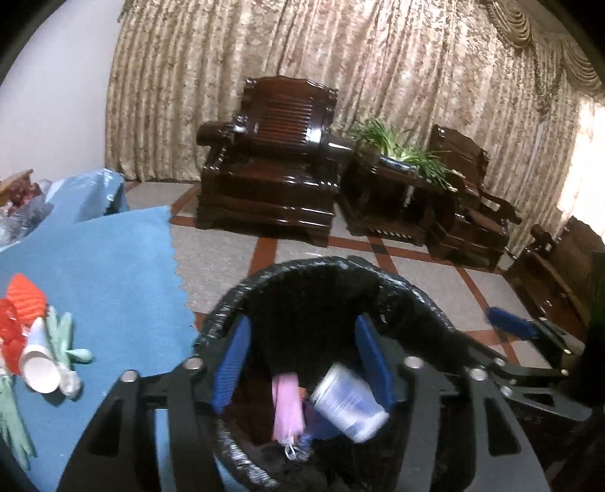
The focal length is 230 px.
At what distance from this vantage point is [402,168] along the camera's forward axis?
134.5 centimetres

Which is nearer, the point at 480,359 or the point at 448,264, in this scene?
the point at 480,359

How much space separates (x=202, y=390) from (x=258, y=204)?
1.225 meters

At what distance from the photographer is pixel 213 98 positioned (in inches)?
60.20

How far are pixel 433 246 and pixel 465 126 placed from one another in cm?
133.1

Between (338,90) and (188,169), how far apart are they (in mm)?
1482

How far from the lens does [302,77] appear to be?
4.658ft

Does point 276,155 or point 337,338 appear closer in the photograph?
point 337,338

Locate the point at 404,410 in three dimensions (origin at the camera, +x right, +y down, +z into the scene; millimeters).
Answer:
(31, 47, 55)

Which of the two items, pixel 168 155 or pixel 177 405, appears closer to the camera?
pixel 177 405

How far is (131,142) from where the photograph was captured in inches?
62.67

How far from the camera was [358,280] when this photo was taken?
0.348 meters

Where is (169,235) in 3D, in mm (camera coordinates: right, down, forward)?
(-256, -42, 395)

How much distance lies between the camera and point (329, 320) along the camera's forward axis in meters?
0.381

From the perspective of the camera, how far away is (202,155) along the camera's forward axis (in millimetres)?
1820

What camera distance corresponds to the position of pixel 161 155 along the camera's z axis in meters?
1.737

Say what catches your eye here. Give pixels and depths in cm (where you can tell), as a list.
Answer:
- blue table (106,272): 28.0 cm
- white-and-blue box (348,401)
- paper cup (38,372)
- green glove (62,337)
- pink mask (287,408)
- plant (397,151): 135.9 cm

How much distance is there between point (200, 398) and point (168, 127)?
229.5 centimetres
